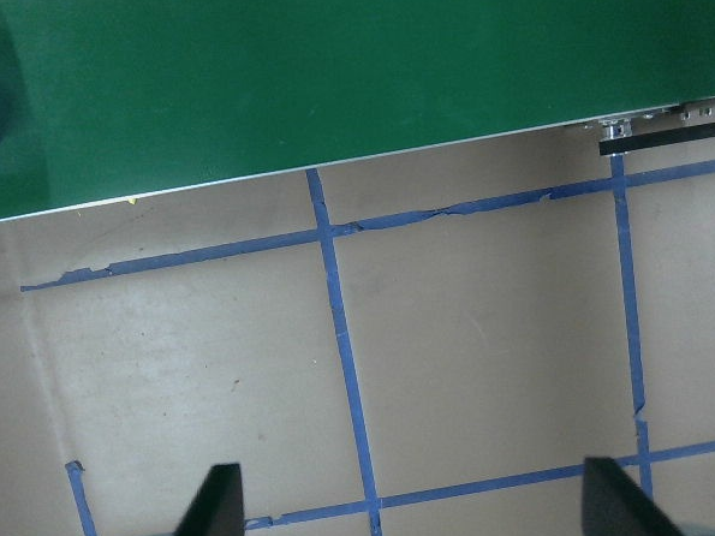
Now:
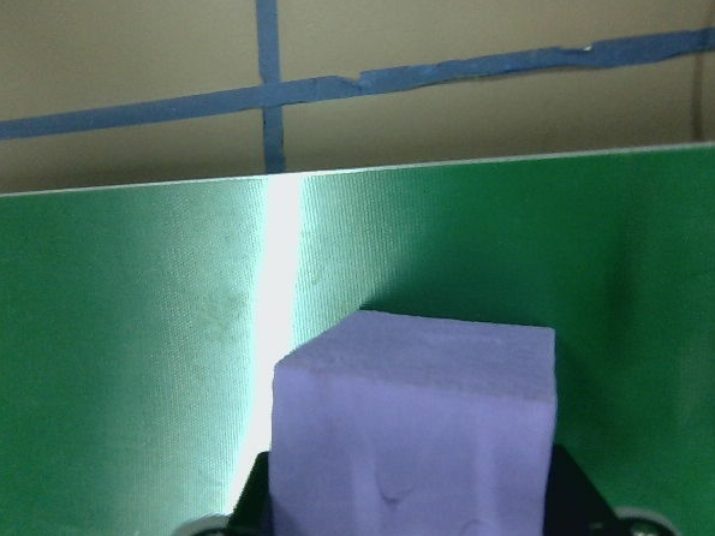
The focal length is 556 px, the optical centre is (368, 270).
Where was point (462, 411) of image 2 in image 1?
out of view
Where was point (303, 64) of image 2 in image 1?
out of view
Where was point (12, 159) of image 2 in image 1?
out of view
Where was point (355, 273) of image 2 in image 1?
out of view
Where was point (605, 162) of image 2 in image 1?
out of view
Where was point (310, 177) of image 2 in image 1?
out of view
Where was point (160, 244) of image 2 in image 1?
out of view
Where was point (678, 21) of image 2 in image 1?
out of view
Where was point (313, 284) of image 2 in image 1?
out of view
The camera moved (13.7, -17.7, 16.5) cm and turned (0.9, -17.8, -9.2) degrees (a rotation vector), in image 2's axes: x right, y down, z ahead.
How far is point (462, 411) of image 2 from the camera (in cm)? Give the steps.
Same point in image 1: out of view, so can't triangulate
Depth by eye ≈ 11.3 cm
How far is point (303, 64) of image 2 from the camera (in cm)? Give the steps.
Same point in image 1: out of view, so can't triangulate
Depth by eye ≈ 23.9 cm
